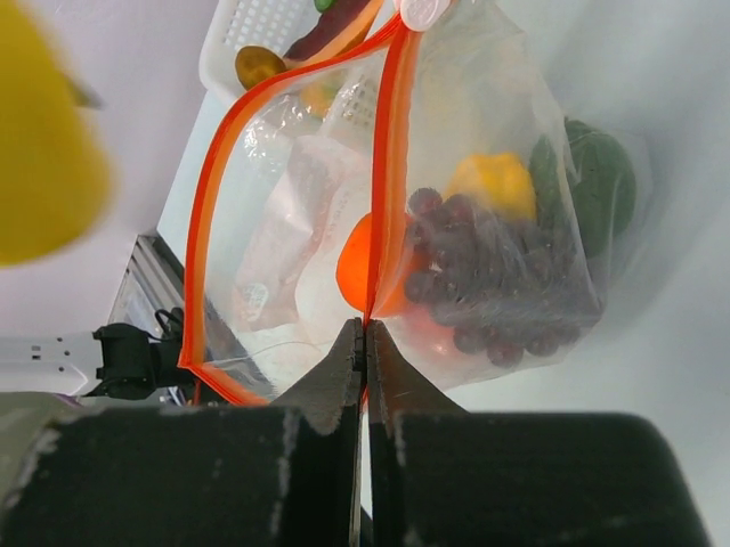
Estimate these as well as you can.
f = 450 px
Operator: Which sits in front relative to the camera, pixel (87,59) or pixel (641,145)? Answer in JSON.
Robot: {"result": "pixel (641,145)"}
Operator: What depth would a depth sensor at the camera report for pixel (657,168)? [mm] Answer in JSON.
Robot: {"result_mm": 298}
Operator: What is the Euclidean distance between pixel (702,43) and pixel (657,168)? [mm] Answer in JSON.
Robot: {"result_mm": 82}
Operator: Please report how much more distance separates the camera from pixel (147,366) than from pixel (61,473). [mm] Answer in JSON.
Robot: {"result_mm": 526}
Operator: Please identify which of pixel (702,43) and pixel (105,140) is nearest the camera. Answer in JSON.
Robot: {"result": "pixel (702,43)"}
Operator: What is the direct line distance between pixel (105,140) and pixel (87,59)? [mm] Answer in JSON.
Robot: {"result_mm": 117}
